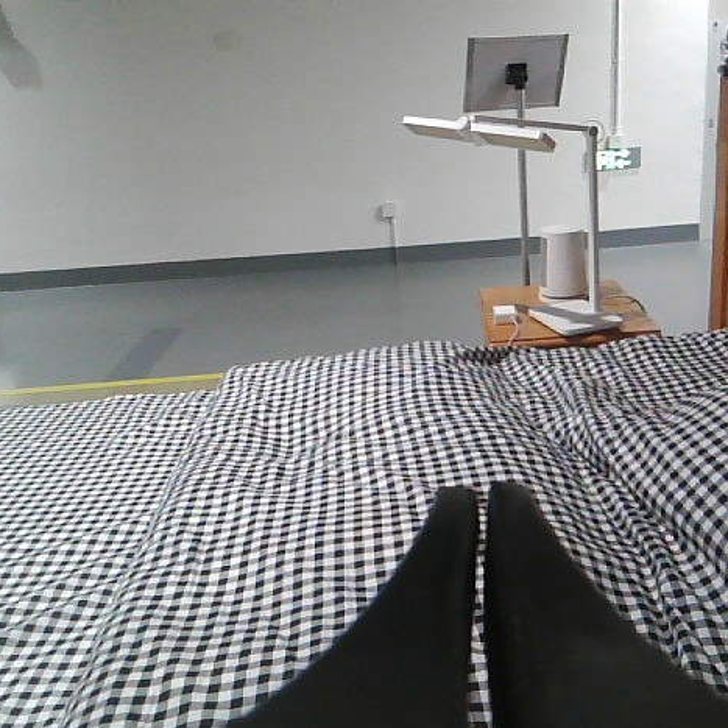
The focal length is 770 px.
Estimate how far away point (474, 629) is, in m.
0.103
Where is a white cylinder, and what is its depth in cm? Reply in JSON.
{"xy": [561, 259], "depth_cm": 197.2}
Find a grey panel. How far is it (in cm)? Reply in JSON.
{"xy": [515, 70], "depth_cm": 214.0}
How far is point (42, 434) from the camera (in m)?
1.421
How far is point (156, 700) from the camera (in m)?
0.665
